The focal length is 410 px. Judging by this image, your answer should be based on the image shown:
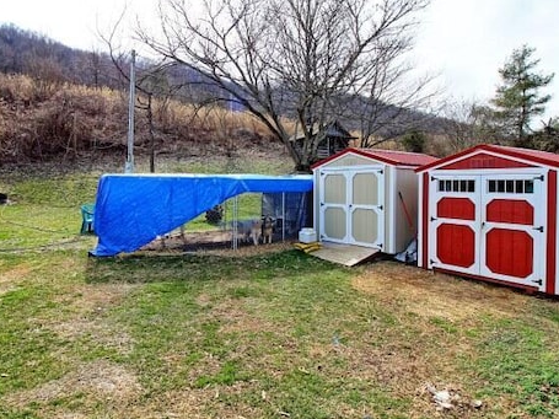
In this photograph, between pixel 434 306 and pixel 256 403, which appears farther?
pixel 434 306

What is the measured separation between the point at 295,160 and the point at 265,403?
1437 cm

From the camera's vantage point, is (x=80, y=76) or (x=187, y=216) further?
(x=80, y=76)

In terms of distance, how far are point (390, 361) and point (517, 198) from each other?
3.87m

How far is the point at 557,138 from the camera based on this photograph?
77.7 feet

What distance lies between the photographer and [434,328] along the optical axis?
456 cm

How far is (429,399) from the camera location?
3.11 m

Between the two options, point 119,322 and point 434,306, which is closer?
point 119,322

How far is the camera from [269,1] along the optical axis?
1432 cm

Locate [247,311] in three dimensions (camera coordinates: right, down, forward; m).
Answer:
(-0.38, 1.19, 4.86)

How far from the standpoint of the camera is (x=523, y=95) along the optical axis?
953 inches

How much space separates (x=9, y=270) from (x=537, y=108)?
88.4ft

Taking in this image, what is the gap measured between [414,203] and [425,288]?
2673mm

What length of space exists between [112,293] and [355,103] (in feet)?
45.7

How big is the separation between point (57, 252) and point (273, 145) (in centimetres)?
1750

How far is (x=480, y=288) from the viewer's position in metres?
6.39

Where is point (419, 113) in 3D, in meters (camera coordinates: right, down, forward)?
(6.04, -4.17, 18.09)

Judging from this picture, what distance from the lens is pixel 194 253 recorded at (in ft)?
26.0

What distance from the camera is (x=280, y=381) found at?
10.7ft

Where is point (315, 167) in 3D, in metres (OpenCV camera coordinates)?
(0.80, -0.97, 9.50)

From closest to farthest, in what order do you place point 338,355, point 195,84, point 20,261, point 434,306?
point 338,355
point 434,306
point 20,261
point 195,84

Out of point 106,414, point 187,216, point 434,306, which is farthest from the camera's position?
point 187,216

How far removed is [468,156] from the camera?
6717 mm
